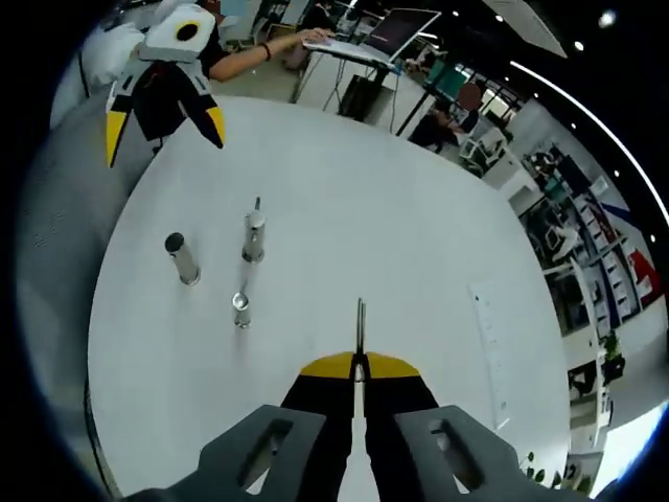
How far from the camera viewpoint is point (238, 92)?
170.2cm

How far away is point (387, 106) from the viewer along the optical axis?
1.721m

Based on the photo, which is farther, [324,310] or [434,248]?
[434,248]

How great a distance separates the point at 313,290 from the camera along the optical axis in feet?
0.806

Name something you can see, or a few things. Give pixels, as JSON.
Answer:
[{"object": "laptop", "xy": [392, 31]}, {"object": "cotter pin", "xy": [360, 325]}]

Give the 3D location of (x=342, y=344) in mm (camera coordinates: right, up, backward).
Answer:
(-5, -95, -227)

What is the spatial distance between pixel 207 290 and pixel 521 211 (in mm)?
3991

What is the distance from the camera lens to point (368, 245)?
12.28 inches

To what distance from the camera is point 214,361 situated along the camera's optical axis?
6.53 inches

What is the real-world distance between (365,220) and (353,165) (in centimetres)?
13.4

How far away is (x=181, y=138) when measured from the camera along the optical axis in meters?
0.271

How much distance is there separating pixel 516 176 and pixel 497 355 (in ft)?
10.402

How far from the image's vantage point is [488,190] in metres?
0.717

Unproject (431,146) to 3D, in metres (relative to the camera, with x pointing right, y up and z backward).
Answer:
(0.913, 1.191, -2.088)

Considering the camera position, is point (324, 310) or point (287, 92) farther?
point (287, 92)

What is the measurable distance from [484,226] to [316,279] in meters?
0.503

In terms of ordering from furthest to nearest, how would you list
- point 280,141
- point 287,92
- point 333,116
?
point 287,92
point 333,116
point 280,141

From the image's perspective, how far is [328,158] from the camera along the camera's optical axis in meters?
0.382
